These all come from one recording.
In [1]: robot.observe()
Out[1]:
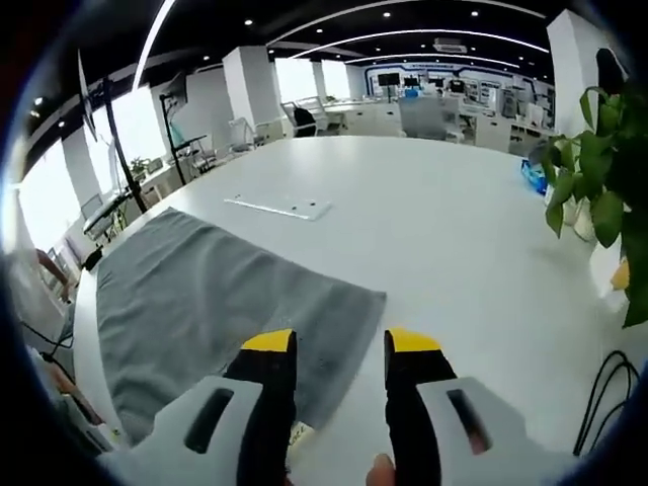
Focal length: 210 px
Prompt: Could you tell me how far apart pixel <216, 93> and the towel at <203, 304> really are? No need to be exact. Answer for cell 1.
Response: About 543 centimetres apart.

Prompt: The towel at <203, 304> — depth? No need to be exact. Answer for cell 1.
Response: Its depth is about 22 centimetres.

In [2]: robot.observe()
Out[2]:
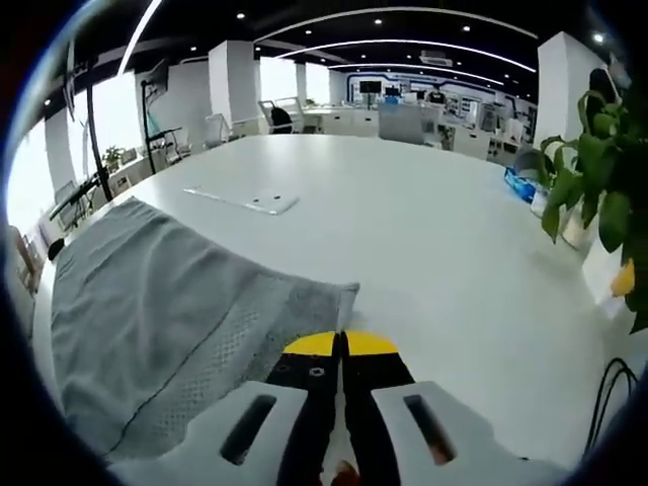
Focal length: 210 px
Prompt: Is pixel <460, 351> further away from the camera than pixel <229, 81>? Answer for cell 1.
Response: nope

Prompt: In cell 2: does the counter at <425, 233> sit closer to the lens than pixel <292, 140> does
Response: yep

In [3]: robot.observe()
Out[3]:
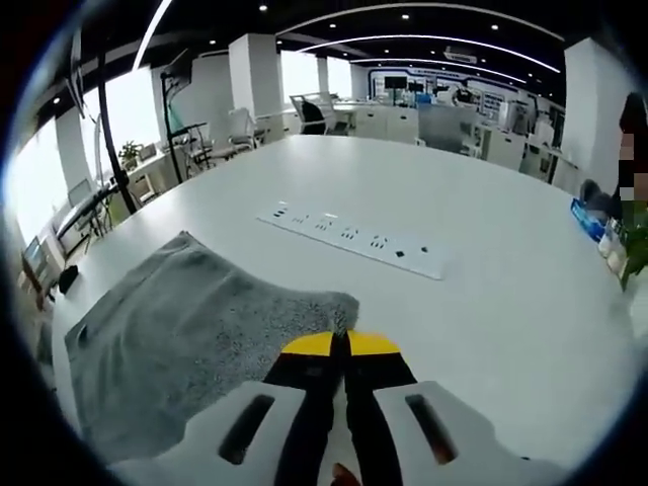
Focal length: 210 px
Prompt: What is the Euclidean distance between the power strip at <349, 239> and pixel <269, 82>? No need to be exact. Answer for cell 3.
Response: It comes to 460 centimetres.

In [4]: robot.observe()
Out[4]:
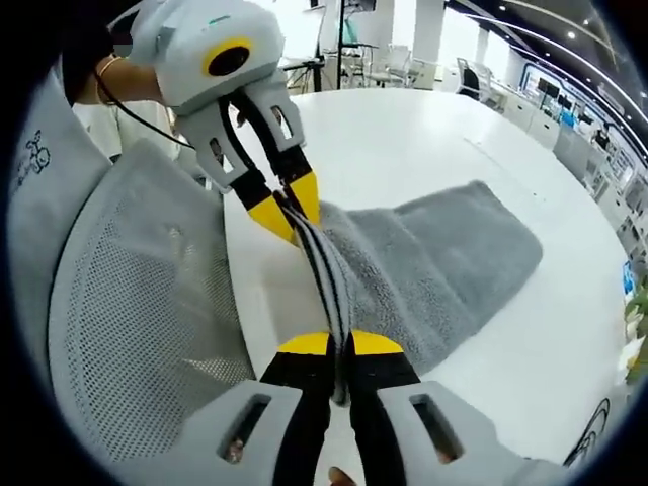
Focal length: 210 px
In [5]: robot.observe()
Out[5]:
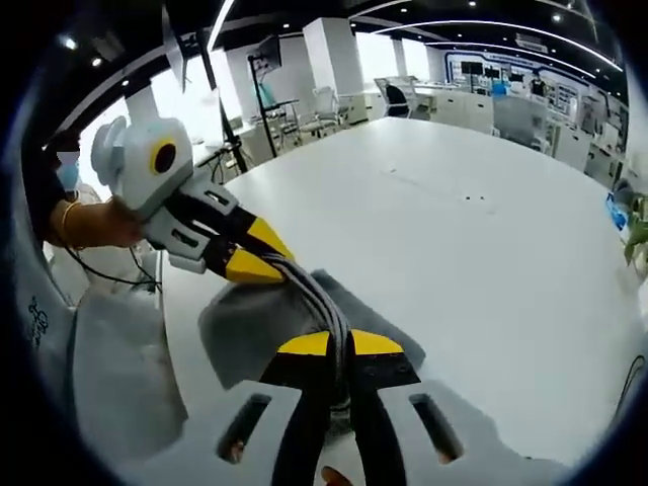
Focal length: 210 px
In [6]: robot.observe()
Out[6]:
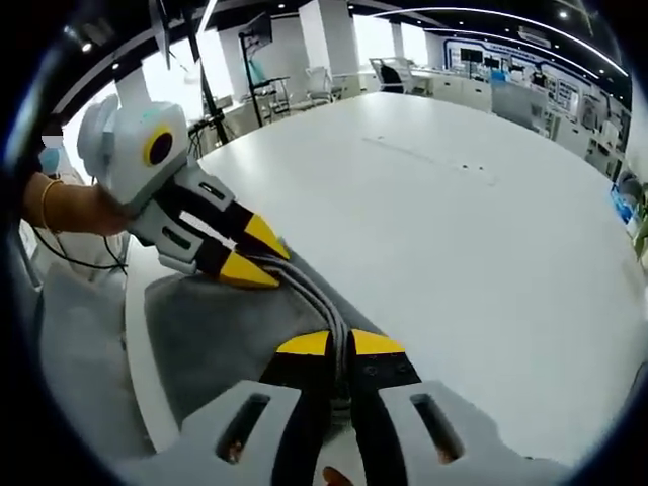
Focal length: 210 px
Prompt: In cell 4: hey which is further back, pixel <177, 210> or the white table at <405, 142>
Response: I think the white table at <405, 142>.

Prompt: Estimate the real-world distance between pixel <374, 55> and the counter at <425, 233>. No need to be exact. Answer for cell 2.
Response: Best guess: 686 centimetres.

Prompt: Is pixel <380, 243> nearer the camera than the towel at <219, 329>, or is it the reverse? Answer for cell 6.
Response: I'd say the towel at <219, 329>.

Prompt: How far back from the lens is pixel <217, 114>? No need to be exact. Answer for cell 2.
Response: The camera is 261 centimetres from pixel <217, 114>.

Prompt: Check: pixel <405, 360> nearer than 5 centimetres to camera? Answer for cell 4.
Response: nope

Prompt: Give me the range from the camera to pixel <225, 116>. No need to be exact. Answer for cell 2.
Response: About 342 centimetres.

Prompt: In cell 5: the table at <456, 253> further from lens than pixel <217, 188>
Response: yep

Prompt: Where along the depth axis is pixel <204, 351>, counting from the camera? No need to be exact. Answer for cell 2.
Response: About 12 centimetres.

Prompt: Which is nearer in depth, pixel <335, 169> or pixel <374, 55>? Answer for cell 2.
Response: Pixel <335, 169> is nearer.

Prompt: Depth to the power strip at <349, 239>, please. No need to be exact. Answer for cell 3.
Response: I'd say 28 centimetres.

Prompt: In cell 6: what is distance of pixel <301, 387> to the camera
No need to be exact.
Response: It's 6 centimetres away.

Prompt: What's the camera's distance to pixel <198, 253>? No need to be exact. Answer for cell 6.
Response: Roughly 14 centimetres from the viewpoint.

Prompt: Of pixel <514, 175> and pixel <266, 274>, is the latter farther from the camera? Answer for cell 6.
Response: nope

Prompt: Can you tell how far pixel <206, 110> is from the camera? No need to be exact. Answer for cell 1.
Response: Approximately 357 centimetres.

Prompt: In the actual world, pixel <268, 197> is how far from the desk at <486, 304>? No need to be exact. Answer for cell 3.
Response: About 39 centimetres.

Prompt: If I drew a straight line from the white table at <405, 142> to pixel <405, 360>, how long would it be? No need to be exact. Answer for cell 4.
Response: Straight line: 43 centimetres.

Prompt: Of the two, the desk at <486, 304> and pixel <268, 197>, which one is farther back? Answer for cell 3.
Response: It's pixel <268, 197>.

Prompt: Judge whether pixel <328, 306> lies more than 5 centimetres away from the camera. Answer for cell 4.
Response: yep

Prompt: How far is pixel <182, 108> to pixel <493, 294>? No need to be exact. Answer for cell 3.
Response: Best guess: 503 centimetres.

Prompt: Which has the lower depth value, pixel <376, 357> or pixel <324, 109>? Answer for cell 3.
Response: Should be pixel <376, 357>.

